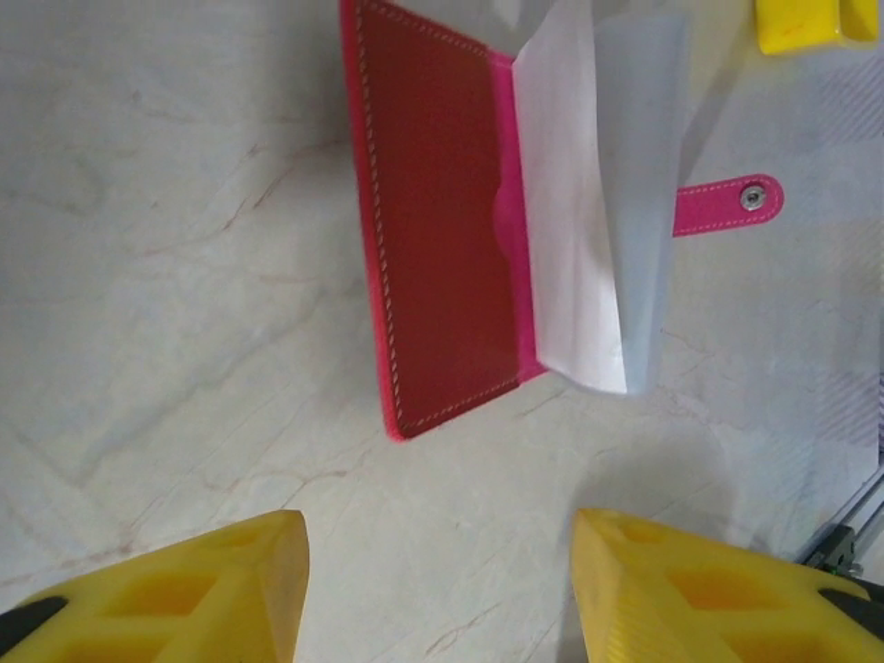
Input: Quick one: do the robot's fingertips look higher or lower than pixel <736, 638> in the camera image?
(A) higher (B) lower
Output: A
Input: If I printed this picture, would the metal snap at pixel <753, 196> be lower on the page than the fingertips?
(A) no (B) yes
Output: A
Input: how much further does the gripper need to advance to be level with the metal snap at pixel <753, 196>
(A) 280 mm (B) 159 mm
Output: B
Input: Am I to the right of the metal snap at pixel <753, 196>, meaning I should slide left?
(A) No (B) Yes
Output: A
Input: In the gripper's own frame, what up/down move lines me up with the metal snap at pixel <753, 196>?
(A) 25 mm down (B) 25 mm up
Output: B
